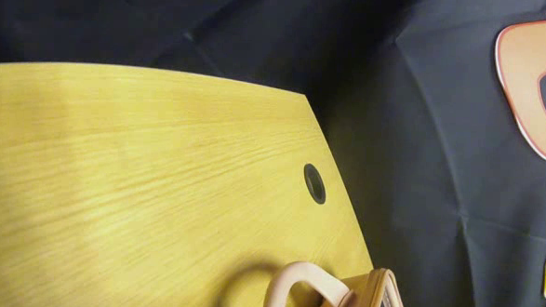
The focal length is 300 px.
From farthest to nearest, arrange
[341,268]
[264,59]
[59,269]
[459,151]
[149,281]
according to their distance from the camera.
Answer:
[264,59]
[459,151]
[341,268]
[149,281]
[59,269]

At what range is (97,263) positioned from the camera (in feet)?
0.303

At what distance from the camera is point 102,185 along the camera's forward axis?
0.110m

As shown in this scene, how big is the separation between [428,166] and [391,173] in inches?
2.41

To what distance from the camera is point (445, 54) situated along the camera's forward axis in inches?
14.83

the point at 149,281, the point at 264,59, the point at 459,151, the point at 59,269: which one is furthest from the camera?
the point at 264,59

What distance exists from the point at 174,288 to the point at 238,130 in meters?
0.146

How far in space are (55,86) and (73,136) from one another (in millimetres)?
30

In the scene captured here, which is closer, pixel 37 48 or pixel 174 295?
pixel 174 295

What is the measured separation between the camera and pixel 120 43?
445 mm

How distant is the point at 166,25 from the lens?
447mm

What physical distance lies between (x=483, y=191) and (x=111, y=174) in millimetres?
480

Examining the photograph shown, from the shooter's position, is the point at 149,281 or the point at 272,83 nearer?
the point at 149,281

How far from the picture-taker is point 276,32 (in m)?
0.469

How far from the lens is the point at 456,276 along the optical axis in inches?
15.56

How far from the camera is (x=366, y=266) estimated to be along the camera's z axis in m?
0.416

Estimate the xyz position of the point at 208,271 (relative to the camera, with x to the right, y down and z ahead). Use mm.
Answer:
(-35, 71, 143)

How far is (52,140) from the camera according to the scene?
3.79 inches

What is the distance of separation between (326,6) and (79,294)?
51.4 centimetres

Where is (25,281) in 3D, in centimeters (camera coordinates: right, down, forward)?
(-8.4, 4.4, 6.4)

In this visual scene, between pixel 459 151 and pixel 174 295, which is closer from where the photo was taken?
pixel 174 295

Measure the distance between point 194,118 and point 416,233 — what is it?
1.336ft

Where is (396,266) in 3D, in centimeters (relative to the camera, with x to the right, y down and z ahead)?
(21.8, 21.2, 44.1)
